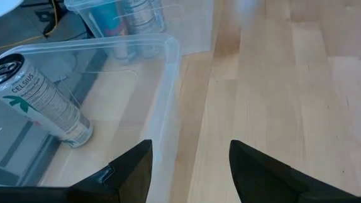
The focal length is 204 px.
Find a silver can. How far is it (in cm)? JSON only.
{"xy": [36, 100], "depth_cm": 25.2}
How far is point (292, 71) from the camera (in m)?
0.336
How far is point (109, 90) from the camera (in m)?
0.409
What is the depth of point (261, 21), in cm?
42.3
